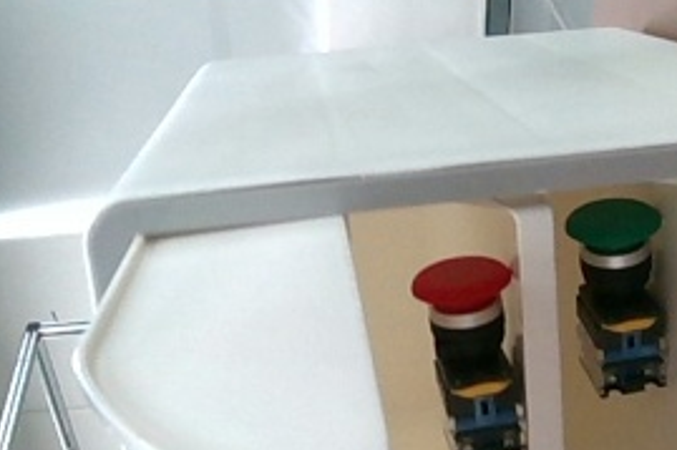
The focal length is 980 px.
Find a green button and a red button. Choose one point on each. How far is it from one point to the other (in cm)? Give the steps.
Green button: at (610, 227), depth ≈ 39.4 cm
Red button: at (469, 282), depth ≈ 36.9 cm
Gap across the image ≈ 6.1 cm
Depth gap = 39.4 - 36.9 = 2.5 cm
Straight-line distance = sqrt(gap across the image^2 + depth gap^2) = sqrt(6.1^2 + 2.5^2) = 6.6 cm
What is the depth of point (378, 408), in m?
0.184
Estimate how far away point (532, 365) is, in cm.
32.6
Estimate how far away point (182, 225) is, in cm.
28.7
